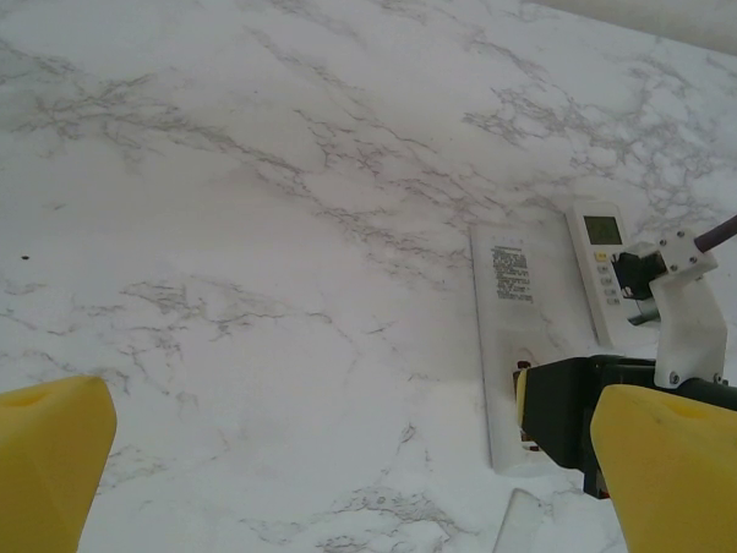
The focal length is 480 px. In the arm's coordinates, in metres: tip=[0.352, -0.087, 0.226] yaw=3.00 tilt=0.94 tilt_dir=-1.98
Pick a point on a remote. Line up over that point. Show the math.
Remote: at (604, 277)
Going straight down, the gripper lands at: (232, 431)
Offset right in the image ~ 0.290 m
Offset up in the image ~ 0.127 m
Image right, in the arm's axes = (cos(yaw), sin(yaw)) = (cos(3.00), sin(3.00)) = (-0.990, 0.141)
Image up, in the arm's axes = (-sin(yaw), cos(yaw)) = (-0.141, -0.990)
Move = offset right * image right + offset up * image up = 0.290 * (-0.990, 0.141) + 0.127 * (-0.141, -0.990) = (-0.305, -0.085) m
Goal = tip + move = (0.352, -0.087) + (-0.305, -0.085) = (0.047, -0.172) m
Length of the move = sqrt((-0.305)**2 + (-0.085)**2) = 0.317 m
Already lined up (within 0.02 m)? 0.317 >= 0.02, so no
